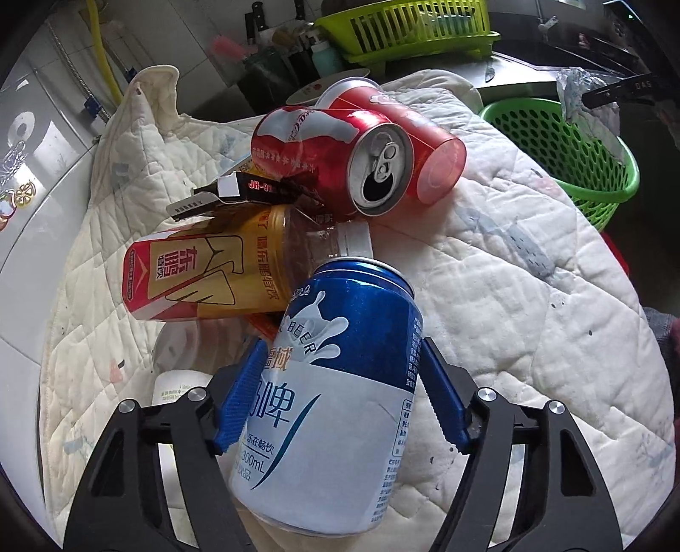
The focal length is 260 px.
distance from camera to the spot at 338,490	6cm.
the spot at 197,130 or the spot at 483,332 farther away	The spot at 197,130.
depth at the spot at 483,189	18cm.
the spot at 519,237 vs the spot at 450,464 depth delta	5cm.
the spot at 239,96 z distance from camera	50cm.
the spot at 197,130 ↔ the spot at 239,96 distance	23cm.
